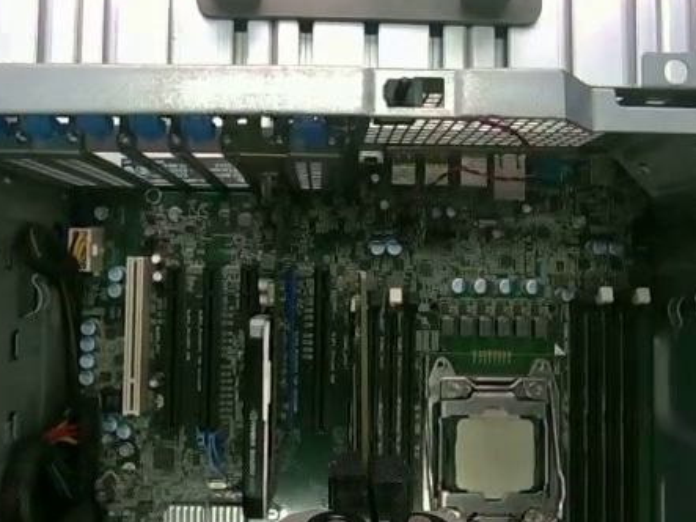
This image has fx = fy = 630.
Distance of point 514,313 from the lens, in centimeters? 35.4 centimeters
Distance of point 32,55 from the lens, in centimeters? 36.5 centimeters
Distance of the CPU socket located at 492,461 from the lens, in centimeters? 34.5 centimeters
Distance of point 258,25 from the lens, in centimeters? 37.2 centimeters
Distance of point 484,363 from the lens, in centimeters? 35.2 centimeters
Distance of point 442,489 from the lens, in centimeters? 34.6 centimeters
